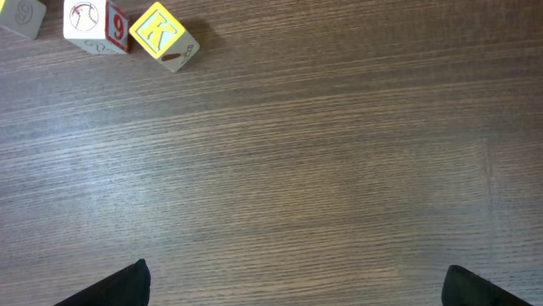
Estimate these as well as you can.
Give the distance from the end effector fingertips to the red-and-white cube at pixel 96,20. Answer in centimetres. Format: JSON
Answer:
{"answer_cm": 23.1}
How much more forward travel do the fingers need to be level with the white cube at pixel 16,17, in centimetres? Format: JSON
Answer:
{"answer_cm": 18.0}
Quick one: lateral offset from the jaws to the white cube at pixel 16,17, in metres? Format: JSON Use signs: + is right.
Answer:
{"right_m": -0.211}
